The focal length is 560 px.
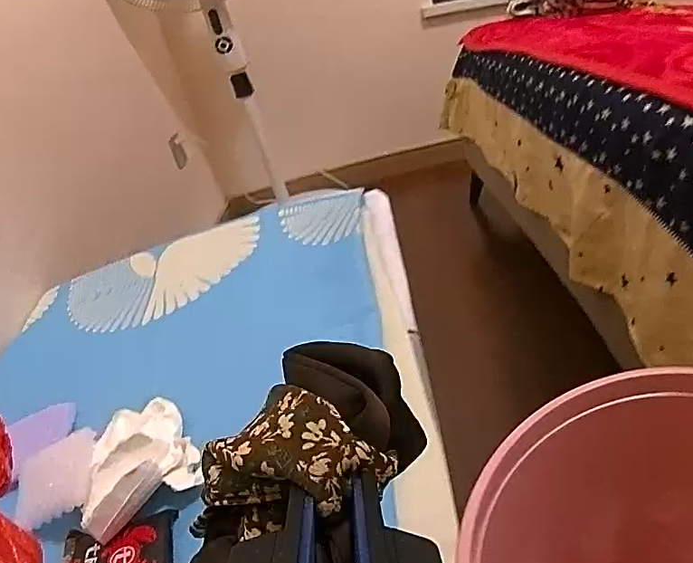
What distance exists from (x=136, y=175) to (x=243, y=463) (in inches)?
44.46

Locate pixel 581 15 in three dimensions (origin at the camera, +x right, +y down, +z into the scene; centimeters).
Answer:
(42.5, -49.9, 87.5)

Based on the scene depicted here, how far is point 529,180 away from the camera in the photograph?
784mm

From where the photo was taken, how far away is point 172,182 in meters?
1.333

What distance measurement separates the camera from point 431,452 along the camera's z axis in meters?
0.287

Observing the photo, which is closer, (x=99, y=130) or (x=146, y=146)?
(x=99, y=130)

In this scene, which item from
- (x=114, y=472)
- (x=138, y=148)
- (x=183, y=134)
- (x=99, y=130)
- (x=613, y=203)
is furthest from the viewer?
(x=183, y=134)

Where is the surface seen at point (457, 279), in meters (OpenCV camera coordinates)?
(0.235, -0.008, 1.169)

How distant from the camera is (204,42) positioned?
4.980ft

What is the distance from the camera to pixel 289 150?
5.467 ft

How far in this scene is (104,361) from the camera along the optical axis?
0.499 meters

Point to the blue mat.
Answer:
[242, 273]

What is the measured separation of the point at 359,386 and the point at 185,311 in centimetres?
43.0

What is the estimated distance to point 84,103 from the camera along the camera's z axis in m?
0.961

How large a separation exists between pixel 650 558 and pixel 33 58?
3.535ft

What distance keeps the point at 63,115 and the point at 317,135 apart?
898 mm

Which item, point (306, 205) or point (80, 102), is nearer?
point (306, 205)

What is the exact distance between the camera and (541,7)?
0.939 meters
